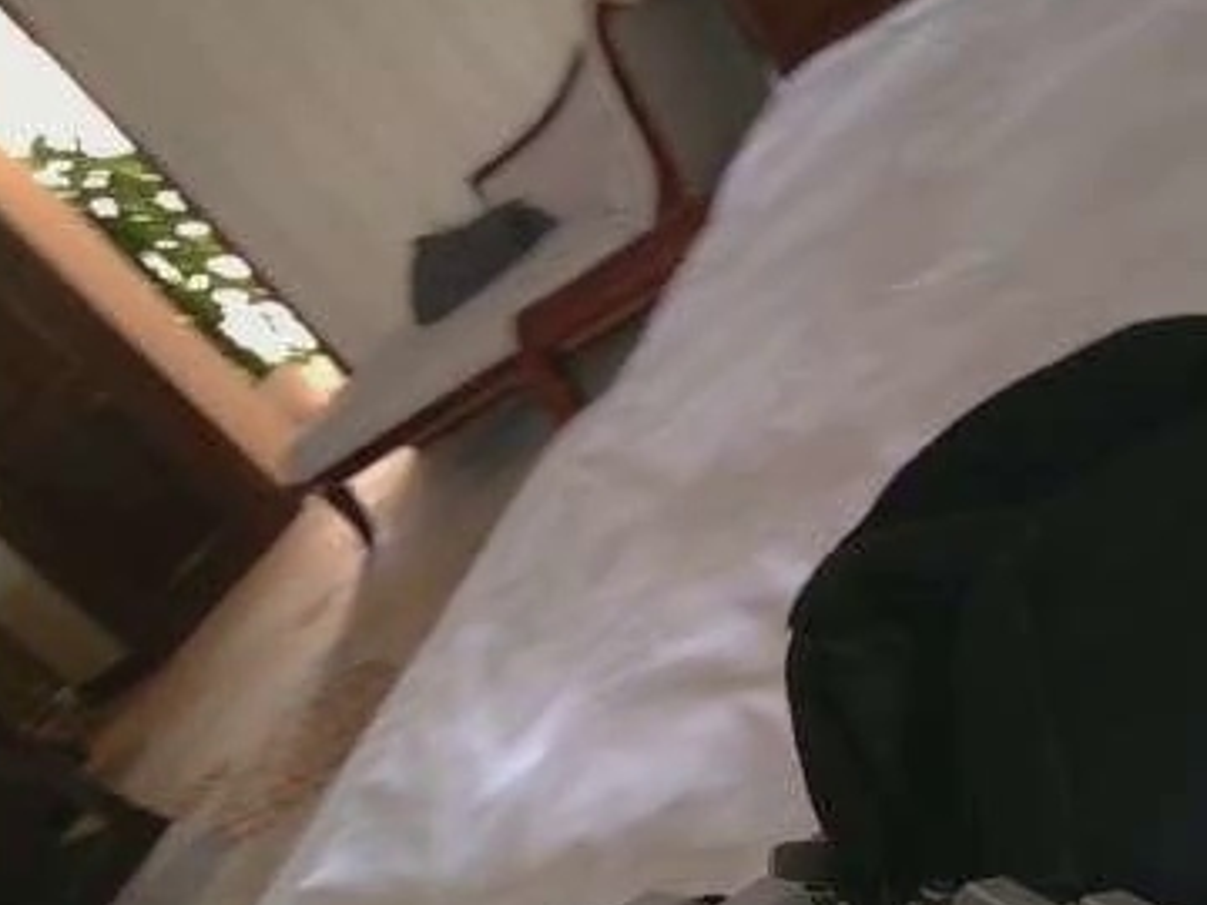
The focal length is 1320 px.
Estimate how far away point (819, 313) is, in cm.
88.5
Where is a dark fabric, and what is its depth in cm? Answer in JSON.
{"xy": [457, 259], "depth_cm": 376.3}
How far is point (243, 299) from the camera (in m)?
5.413
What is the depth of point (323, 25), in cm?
376.0
